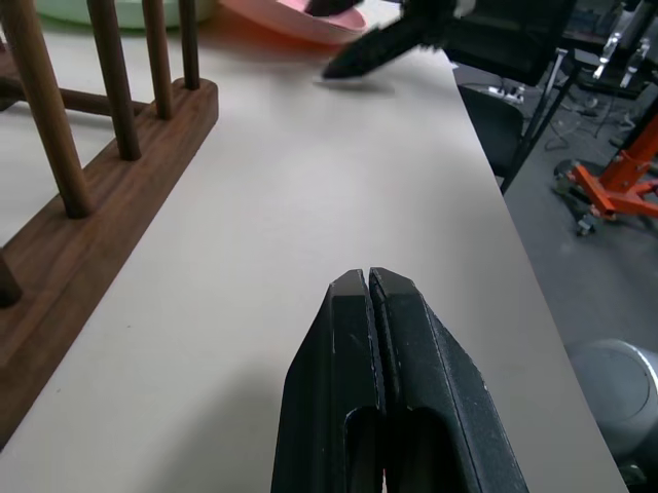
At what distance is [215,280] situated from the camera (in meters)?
0.146

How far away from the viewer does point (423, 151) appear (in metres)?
0.248

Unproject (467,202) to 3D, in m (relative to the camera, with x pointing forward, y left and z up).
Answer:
(0.214, -0.073, 0.024)

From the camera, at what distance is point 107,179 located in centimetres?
15.2

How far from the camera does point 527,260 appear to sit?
0.608 feet

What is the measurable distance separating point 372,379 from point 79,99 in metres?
0.217

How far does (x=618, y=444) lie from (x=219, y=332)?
0.288 meters

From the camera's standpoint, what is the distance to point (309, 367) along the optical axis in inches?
2.64

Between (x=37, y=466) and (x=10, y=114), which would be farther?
(x=10, y=114)

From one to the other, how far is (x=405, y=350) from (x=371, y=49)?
0.274 metres

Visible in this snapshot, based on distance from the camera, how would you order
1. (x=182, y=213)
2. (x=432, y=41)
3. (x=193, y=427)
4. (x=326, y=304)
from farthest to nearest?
1. (x=432, y=41)
2. (x=182, y=213)
3. (x=193, y=427)
4. (x=326, y=304)

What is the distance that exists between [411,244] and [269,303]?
0.235 ft

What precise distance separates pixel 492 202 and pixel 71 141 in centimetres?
19.3

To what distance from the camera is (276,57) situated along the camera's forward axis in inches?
12.70

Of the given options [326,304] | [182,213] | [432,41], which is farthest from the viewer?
[432,41]

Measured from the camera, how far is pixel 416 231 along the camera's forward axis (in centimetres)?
18.8

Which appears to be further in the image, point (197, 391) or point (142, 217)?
point (142, 217)

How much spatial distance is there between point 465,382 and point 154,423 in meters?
0.085

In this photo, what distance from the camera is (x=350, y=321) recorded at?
0.072 metres

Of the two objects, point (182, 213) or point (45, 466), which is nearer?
point (45, 466)

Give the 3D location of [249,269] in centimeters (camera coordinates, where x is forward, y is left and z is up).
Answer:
(15.3, 3.0, -0.8)

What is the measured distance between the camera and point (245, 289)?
14.6 cm

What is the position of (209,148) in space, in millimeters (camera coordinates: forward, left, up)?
(210, 63, 52)
